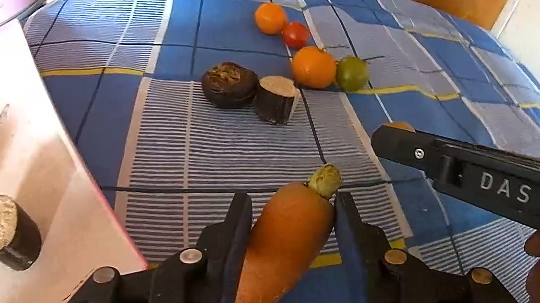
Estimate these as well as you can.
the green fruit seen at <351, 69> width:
3.1 cm
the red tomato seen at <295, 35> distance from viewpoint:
29.4 cm
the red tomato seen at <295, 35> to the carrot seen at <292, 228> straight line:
23.0 cm
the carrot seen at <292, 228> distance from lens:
10.5 cm
